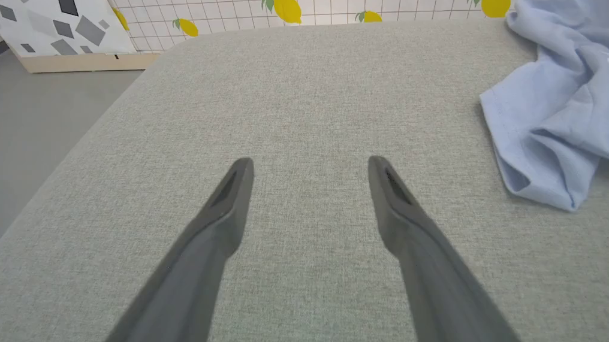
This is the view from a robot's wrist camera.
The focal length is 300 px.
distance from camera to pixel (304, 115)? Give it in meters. 0.249
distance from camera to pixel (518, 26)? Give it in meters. 0.299
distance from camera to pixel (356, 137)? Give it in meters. 0.226
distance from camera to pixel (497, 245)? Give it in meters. 0.167
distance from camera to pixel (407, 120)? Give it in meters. 0.232
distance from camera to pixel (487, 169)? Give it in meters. 0.196
